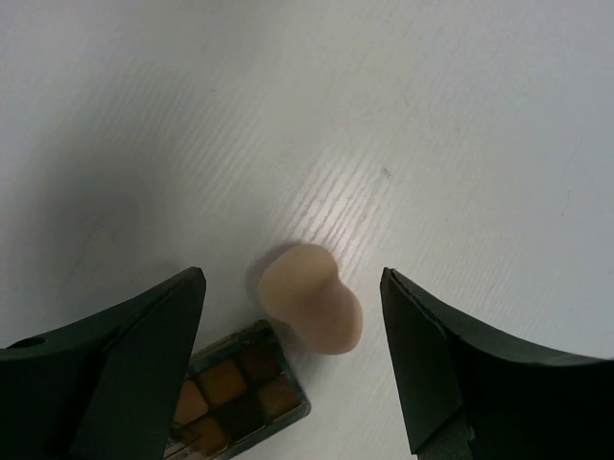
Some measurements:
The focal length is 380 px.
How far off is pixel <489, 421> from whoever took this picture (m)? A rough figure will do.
About 0.06 meters
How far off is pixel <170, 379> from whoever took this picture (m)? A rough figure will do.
About 0.12 meters
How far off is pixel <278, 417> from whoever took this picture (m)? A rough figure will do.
About 0.19 meters
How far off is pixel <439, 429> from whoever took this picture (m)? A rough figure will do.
About 0.09 meters
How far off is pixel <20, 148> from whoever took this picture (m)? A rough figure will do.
About 0.16 meters
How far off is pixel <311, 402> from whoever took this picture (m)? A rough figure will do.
About 0.20 meters
